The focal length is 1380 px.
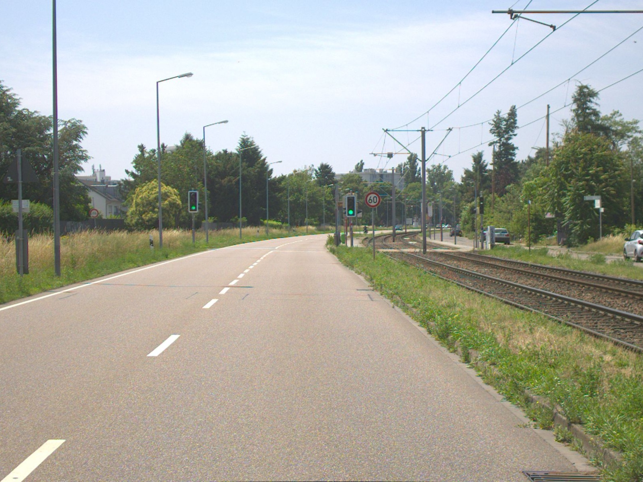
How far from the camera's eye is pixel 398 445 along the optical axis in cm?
968

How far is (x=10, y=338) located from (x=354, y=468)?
1068 centimetres

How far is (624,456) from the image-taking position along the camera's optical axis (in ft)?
27.8

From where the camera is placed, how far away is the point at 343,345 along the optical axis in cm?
1765

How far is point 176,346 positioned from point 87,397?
5.21m

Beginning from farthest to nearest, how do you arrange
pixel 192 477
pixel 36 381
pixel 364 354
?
pixel 364 354
pixel 36 381
pixel 192 477

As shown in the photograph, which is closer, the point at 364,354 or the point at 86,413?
the point at 86,413

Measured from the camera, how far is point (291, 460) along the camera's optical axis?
8980 millimetres

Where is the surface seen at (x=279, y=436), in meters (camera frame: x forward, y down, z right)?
(9.98, 1.41, -0.31)

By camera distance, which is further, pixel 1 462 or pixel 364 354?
pixel 364 354

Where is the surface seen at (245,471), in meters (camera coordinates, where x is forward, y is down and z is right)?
(8.61, 1.43, -0.47)

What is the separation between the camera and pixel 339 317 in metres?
22.9

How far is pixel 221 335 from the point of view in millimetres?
18760

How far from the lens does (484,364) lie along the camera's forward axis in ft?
48.3

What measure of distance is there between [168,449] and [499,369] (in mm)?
5008

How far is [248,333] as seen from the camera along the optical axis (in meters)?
19.5

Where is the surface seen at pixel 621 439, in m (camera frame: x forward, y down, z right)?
(8.73, 1.25, 1.90)

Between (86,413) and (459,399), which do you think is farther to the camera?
(459,399)

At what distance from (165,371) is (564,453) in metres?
5.99

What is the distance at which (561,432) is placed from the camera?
10.1 metres

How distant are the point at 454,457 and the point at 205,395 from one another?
379 centimetres

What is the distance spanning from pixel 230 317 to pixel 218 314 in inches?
42.7

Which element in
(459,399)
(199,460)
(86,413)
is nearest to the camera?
(199,460)
